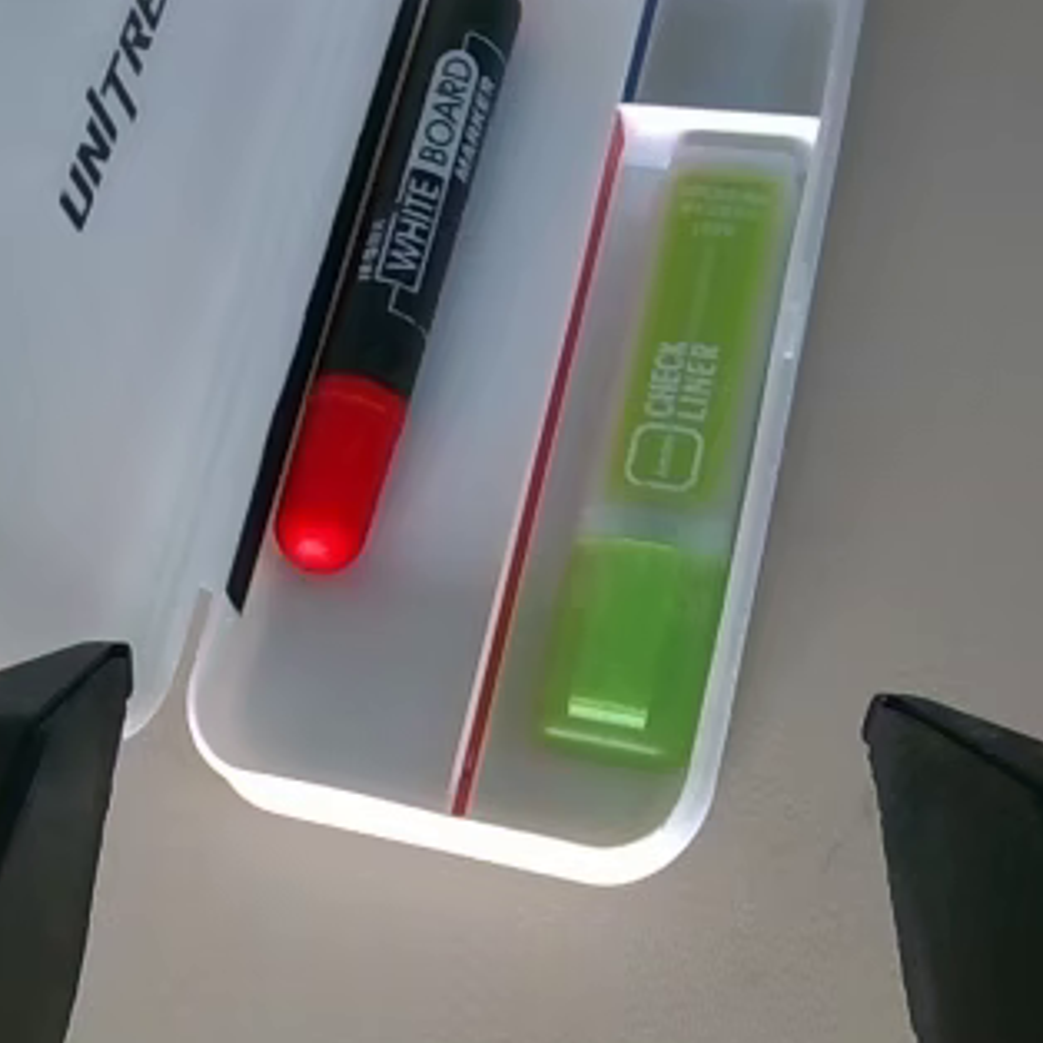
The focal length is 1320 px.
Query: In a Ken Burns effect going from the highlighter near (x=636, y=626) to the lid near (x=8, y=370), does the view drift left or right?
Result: left
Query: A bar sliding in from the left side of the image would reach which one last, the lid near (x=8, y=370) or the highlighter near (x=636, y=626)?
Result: the highlighter
